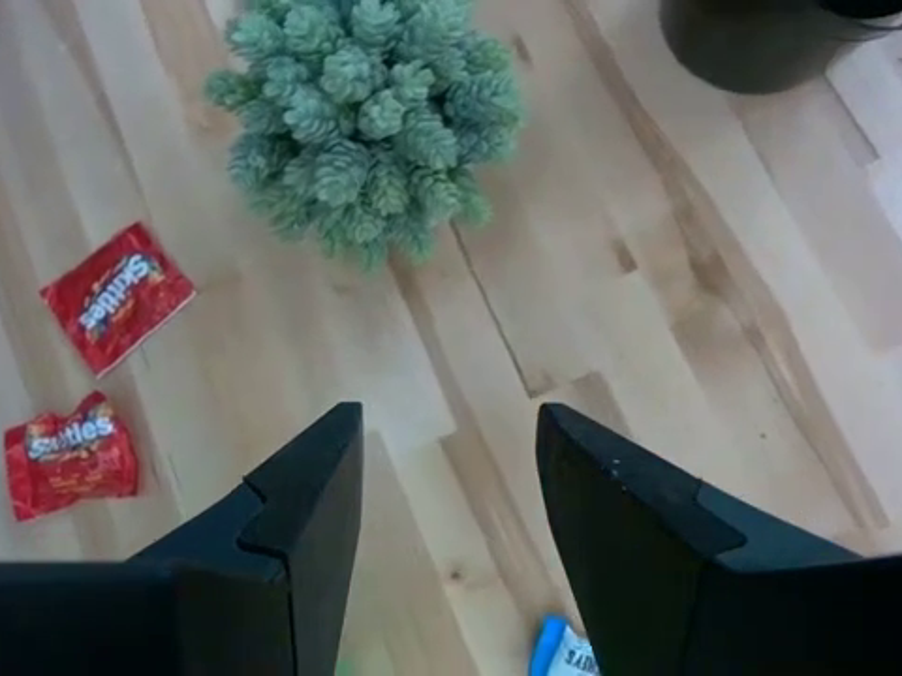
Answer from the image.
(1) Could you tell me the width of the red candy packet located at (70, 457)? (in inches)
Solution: 2.1in
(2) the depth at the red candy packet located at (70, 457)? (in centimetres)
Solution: 37.2cm
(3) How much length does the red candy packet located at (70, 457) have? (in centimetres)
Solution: 7.6cm
